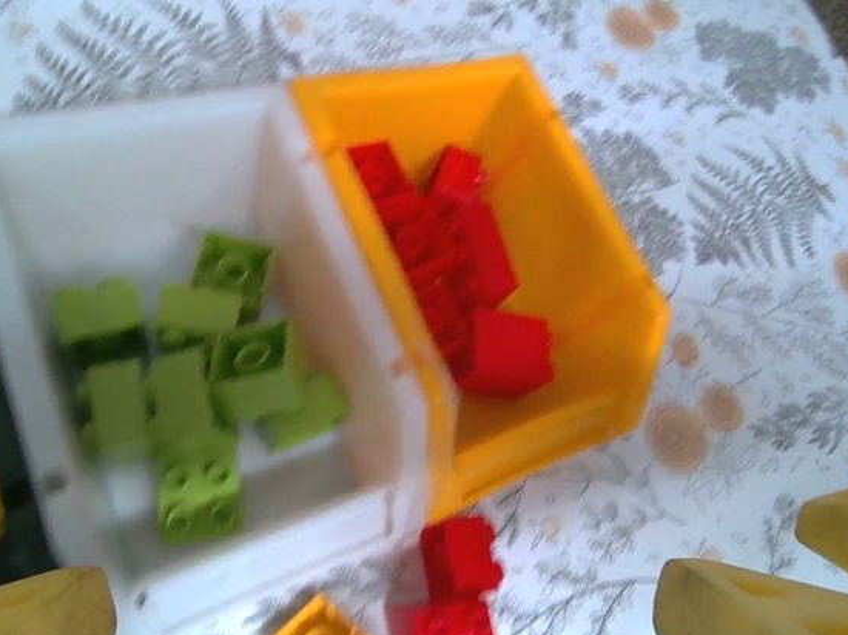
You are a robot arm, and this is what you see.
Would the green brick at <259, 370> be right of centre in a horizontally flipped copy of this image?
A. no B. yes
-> B.
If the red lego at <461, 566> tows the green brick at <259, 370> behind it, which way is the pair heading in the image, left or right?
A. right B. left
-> A.
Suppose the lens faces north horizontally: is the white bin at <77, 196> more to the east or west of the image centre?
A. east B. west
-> B.
